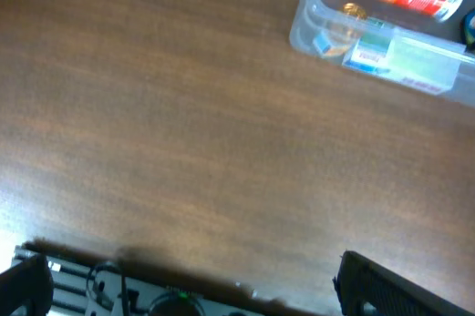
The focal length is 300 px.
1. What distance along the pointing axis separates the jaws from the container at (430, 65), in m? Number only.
0.24
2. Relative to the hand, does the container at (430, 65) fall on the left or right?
right
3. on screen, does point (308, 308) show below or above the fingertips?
below
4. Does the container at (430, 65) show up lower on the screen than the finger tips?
no
